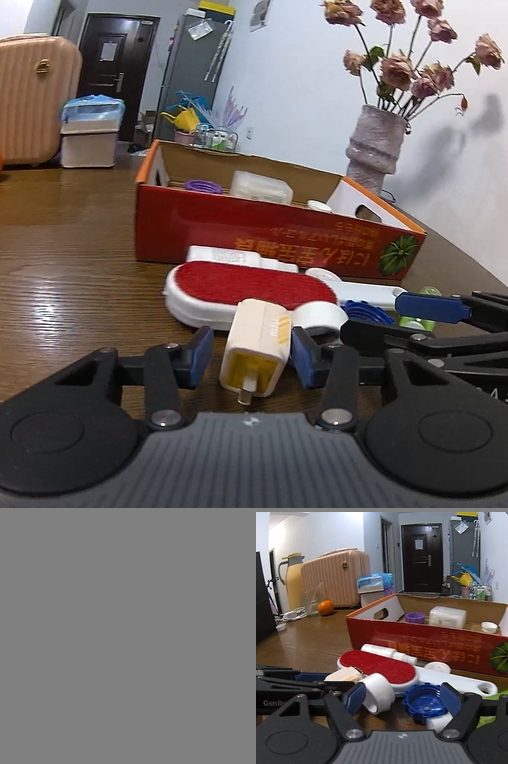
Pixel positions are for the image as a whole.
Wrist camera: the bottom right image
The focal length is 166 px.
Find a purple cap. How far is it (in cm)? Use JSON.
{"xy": [414, 617], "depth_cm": 44.4}
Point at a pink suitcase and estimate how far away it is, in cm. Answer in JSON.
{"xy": [336, 579], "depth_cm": 57.3}
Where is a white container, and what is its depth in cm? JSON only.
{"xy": [447, 617], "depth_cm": 38.6}
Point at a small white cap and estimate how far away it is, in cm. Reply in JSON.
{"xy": [489, 627], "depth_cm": 36.8}
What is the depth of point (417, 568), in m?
4.432
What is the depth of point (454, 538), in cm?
240.1
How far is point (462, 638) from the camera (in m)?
0.230
